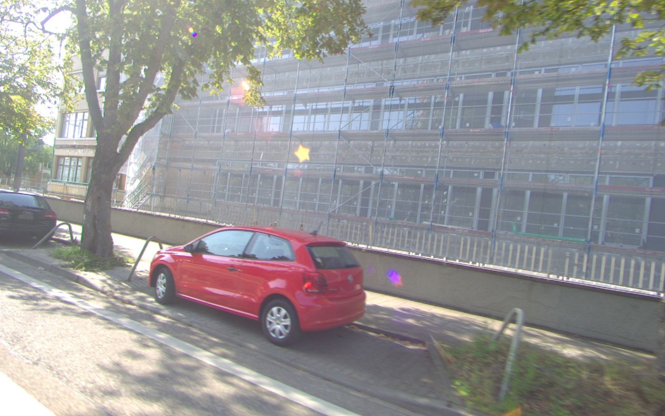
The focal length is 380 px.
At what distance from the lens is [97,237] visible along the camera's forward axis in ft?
28.2

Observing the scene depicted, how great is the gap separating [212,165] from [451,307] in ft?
70.8

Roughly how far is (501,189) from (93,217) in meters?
13.6

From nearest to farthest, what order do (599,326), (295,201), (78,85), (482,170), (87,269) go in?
(599,326) < (87,269) < (78,85) < (482,170) < (295,201)

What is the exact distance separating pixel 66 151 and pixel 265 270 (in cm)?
4053

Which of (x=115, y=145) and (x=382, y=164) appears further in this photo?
(x=382, y=164)

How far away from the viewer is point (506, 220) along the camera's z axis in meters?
14.7

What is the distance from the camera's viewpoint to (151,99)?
8409 millimetres

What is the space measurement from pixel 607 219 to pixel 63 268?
15.8 meters

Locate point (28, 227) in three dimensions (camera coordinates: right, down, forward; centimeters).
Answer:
(-820, 52, 1028)

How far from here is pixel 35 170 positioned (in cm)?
5902

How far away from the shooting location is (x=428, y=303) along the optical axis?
8374mm

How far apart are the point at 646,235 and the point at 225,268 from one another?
13829 millimetres

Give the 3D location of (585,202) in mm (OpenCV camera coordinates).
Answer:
(8935, -166, 13459)

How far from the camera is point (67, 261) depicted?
26.2ft

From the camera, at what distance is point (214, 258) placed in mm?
5634

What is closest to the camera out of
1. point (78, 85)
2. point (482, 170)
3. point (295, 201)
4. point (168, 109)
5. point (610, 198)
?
point (168, 109)

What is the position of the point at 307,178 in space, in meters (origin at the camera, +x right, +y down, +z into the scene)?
(-1.30, -1.45, 19.82)

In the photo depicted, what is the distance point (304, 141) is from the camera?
22165 mm

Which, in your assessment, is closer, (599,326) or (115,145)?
(599,326)

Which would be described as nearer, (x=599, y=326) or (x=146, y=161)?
(x=599, y=326)

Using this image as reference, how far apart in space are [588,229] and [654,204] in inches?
77.5

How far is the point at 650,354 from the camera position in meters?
6.32
